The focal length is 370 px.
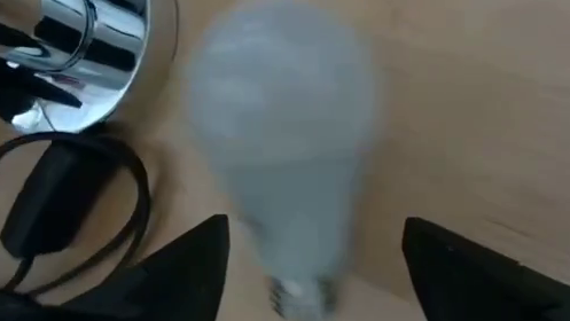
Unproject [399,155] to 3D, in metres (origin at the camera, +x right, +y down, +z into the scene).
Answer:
(0.037, -0.002, 0.122)

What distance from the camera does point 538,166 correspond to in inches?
4.41

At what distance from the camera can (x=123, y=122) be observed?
0.504 ft

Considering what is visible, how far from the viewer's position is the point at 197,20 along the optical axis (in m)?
0.15

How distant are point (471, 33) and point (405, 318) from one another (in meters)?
0.09

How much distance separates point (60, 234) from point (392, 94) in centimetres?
14.4

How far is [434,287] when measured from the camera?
9.0 centimetres

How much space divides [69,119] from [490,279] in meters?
0.15

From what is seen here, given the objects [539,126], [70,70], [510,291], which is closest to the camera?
[510,291]

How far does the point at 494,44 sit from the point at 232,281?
121 millimetres

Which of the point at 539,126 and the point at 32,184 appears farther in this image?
the point at 32,184

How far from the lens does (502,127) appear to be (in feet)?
0.38

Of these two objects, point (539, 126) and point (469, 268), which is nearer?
point (469, 268)

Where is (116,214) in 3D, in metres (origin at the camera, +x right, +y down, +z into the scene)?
(-0.074, 0.024, 0.163)

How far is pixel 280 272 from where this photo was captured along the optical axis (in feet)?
0.44

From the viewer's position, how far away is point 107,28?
5.42 inches

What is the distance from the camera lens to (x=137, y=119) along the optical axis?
15.6 centimetres

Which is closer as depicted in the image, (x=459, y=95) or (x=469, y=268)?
(x=469, y=268)

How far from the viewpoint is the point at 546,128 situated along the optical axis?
0.11 meters

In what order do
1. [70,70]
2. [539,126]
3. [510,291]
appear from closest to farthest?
[510,291] < [539,126] < [70,70]

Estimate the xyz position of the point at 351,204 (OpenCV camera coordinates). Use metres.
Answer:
(0.023, 0.015, 0.129)

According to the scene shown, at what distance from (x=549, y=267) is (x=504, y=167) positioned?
1.27 inches

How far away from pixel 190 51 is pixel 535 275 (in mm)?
135
